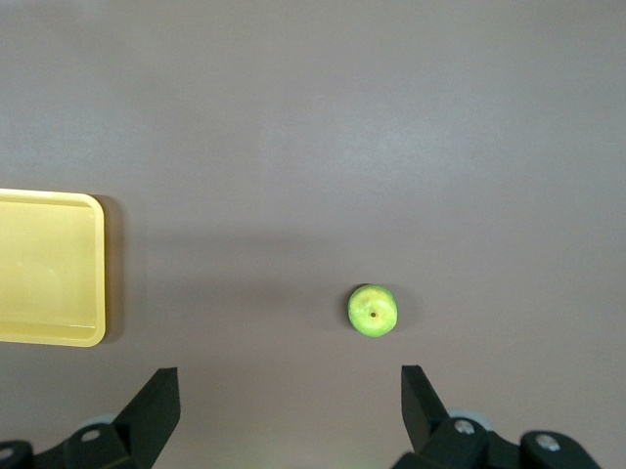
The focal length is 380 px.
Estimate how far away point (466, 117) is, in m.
0.60
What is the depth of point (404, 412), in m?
0.15
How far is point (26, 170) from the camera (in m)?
0.64
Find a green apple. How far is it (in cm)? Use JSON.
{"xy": [373, 310], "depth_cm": 59.3}
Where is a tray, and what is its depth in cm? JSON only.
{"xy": [51, 230], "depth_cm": 64.8}
